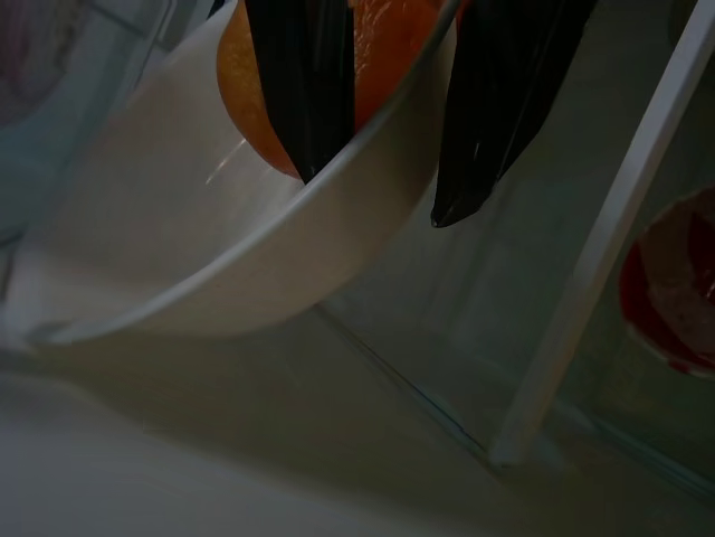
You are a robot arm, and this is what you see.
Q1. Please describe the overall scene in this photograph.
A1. The dimly lit image shows a white bowl containing a round orange object that resembles a citrus fruit, with two black gripper fingers reaching in from the top edge. The bowl rests on a pale surface beside a clear, glass-like panel and a light-coloured bar. A red and whitish object is partly visible at the right edge.

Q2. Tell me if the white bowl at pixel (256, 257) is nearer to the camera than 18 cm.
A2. yep

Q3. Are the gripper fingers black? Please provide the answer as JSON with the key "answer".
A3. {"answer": "yes"}

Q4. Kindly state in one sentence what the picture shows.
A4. The picture shows a black two-fingered gripper positioned at a white bowl that holds a round orange object resembling a fruit.

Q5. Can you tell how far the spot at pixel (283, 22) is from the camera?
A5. The spot at pixel (283, 22) sits about 6.8 cm away.

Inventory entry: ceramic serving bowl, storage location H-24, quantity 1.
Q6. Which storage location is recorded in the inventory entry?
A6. Storage location H-24.

